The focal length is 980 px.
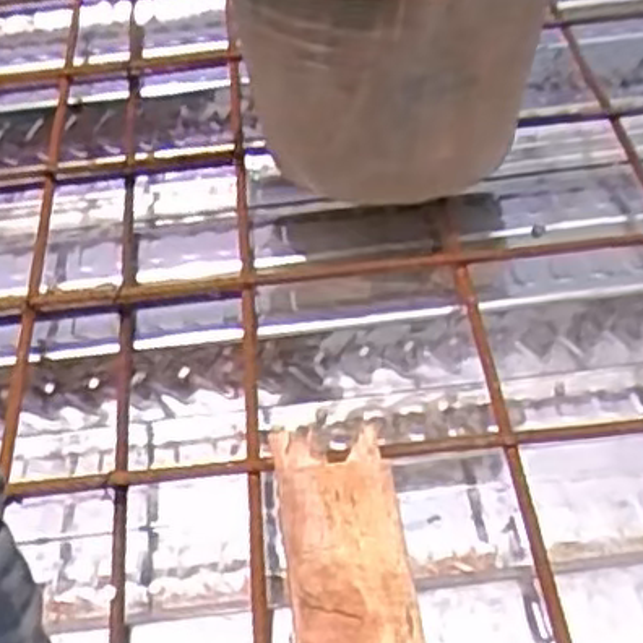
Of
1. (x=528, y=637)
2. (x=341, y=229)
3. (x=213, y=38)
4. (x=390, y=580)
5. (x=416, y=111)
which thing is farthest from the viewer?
(x=213, y=38)

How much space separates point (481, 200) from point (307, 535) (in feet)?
1.27

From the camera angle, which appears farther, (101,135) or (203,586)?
(101,135)

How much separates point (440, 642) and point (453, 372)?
0.22 meters

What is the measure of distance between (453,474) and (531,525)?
0.10 m

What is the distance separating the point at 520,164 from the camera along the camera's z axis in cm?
85.9

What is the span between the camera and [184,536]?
634 mm

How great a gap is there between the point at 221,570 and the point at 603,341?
0.31 metres

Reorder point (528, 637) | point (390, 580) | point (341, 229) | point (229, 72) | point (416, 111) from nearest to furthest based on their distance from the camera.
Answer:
point (390, 580), point (528, 637), point (416, 111), point (341, 229), point (229, 72)

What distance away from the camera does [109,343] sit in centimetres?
67.8

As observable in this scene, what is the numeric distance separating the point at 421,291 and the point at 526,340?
0.08 metres

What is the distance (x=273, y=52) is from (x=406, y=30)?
9.8cm

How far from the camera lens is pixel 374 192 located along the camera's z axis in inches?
27.20

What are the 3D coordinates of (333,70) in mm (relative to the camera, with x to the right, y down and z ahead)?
(7, -156, 611)

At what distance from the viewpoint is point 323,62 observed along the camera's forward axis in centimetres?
60.9

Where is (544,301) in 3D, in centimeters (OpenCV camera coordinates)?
(15.8, -1.4, 70.5)

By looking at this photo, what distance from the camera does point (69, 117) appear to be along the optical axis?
902mm

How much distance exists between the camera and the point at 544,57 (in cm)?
93.8

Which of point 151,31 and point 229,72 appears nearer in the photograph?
point 229,72

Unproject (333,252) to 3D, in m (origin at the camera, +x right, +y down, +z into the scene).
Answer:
(0.009, -0.051, 0.729)

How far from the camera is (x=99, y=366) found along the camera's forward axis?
0.68 meters

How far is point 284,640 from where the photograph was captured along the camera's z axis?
52.4 cm

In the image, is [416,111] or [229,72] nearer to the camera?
[416,111]
